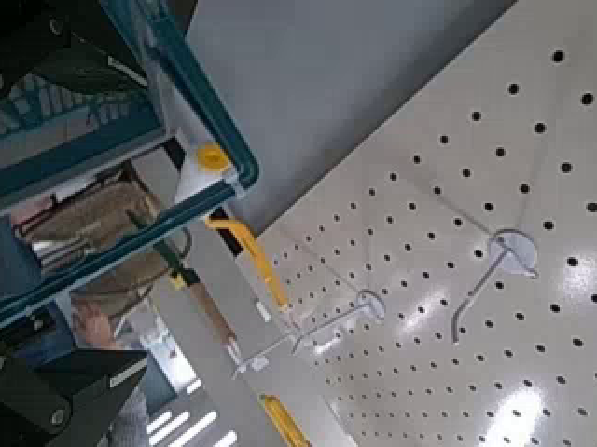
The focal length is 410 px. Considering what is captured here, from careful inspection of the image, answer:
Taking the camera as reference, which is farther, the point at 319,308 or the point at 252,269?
the point at 252,269

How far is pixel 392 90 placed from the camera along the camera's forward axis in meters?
0.334

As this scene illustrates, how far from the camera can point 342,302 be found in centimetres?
44.9

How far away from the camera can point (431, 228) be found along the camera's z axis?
320mm

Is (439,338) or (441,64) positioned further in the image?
(439,338)

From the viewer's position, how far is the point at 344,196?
38.0cm

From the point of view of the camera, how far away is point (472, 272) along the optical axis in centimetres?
30.8

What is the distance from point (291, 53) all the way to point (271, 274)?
0.710ft

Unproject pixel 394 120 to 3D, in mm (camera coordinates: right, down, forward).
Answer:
(74, -80, 307)

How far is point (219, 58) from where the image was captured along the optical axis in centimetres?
48.8

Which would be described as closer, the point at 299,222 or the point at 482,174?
the point at 482,174

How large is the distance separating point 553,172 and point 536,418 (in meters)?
0.216

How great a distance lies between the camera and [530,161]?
24.5 cm

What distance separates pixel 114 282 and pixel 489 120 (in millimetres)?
2097

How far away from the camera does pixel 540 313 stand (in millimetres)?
280

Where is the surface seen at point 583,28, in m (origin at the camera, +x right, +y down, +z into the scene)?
(0.151, -0.104, 0.201)

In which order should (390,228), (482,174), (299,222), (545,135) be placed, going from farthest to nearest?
(299,222) > (390,228) > (482,174) > (545,135)

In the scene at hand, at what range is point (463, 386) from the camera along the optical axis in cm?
36.6

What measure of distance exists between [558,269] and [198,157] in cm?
28.0

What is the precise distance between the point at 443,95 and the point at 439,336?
217 millimetres

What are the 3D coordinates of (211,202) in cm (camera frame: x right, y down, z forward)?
(-4.7, -1.2, 22.8)

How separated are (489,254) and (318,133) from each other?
0.210 m

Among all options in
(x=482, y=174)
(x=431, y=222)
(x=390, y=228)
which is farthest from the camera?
(x=390, y=228)
